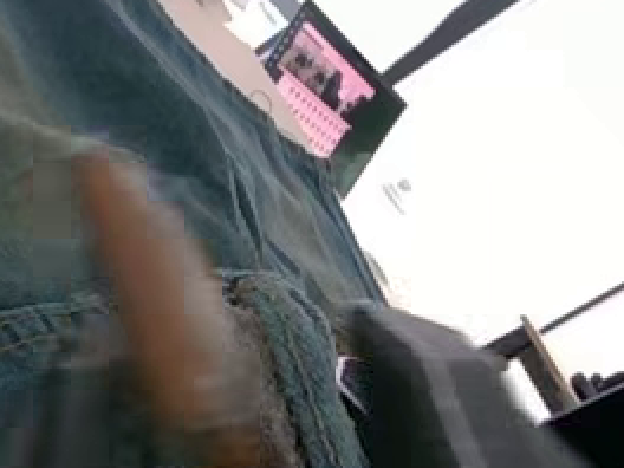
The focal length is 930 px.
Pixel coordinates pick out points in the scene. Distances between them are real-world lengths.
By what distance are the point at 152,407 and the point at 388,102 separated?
114.2 cm

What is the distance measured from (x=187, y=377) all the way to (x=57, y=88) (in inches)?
8.65

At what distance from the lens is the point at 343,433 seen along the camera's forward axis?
0.096m

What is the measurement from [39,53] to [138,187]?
20.1 centimetres

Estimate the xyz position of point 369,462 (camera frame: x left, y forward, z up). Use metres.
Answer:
(-0.006, 0.094, -0.023)

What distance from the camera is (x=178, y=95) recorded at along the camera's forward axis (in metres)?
0.349

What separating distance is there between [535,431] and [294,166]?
51.6 cm

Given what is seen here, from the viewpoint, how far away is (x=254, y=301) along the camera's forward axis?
0.099 metres

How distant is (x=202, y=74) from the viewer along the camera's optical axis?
0.489 meters

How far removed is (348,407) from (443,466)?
0.086ft

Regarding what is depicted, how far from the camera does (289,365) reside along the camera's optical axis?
0.311 feet

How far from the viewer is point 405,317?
0.097 m

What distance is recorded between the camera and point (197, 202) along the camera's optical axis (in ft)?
1.092

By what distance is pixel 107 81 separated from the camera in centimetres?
32.2

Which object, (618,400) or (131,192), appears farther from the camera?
(618,400)

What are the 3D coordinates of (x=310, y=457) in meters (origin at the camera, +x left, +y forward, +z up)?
(0.000, 0.091, -0.022)

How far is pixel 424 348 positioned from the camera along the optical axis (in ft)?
0.286

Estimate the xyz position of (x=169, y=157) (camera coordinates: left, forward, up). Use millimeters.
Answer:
(51, 333, 27)

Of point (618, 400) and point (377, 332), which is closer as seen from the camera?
point (377, 332)

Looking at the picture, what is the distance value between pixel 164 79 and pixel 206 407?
11.25 inches
